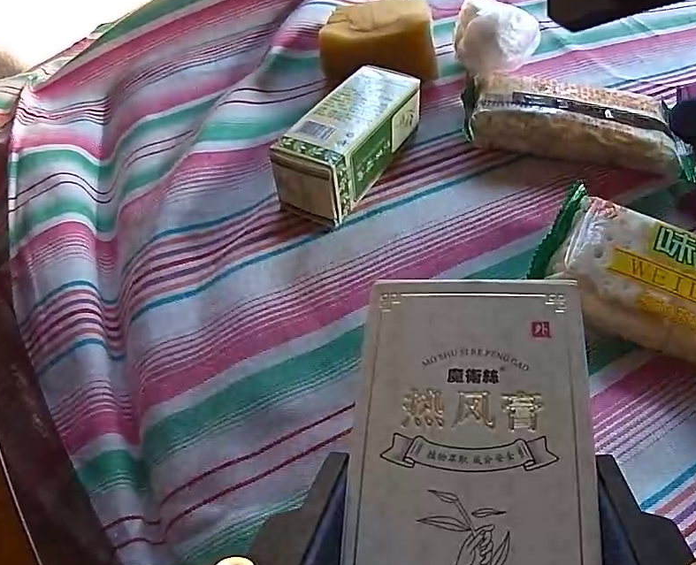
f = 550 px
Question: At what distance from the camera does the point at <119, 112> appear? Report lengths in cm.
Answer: 30.9 cm

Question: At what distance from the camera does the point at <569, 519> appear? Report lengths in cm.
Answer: 8.9 cm

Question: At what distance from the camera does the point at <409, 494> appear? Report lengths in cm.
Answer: 10.0 cm

